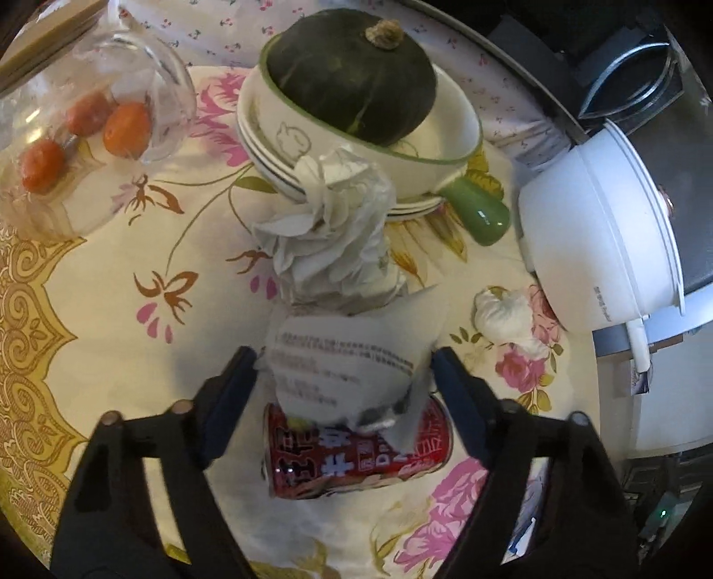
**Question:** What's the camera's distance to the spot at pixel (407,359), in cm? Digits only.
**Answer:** 10.1

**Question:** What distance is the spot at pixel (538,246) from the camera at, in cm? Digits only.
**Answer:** 23.3

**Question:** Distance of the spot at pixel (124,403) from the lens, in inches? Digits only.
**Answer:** 3.9

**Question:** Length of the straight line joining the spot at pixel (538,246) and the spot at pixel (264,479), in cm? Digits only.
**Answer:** 30.9

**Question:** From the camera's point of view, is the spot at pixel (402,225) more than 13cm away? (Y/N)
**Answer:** Y

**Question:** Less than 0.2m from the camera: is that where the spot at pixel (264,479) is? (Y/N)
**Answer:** Y

